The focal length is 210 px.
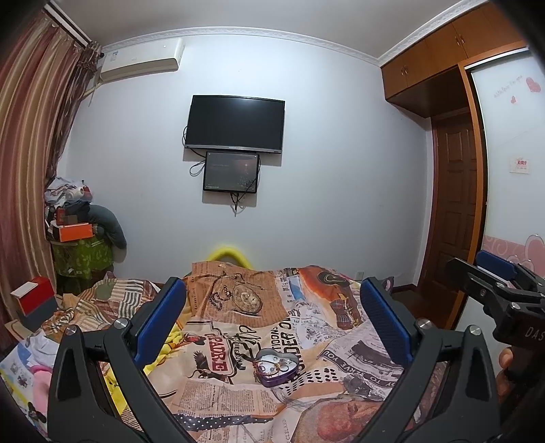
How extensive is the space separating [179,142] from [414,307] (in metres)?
2.624

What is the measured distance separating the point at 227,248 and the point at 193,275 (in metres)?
0.838

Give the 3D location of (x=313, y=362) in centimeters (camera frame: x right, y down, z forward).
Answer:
(9.3, 33.1, 39.8)

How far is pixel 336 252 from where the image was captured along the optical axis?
176.6 centimetres

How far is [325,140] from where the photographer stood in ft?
5.320

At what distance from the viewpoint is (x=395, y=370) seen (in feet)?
1.039

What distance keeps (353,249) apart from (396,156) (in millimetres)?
1030

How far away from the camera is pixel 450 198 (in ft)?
5.051

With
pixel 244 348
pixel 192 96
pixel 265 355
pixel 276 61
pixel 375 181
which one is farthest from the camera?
pixel 375 181

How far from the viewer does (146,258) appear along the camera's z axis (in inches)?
58.92

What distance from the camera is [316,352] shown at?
436mm

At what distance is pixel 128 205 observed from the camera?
1.414 metres

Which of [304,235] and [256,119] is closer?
[256,119]

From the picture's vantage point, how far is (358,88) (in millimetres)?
1608

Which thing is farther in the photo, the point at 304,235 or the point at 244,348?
the point at 304,235

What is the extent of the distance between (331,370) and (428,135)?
2544 millimetres

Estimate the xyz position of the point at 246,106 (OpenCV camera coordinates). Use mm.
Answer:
(-201, -855, 1418)

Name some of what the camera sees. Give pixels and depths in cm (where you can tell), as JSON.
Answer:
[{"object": "television", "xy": [235, 124], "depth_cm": 142.4}, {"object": "purple heart-shaped tin", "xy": [278, 368], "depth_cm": 37.9}, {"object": "printed bedspread", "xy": [238, 402]}]
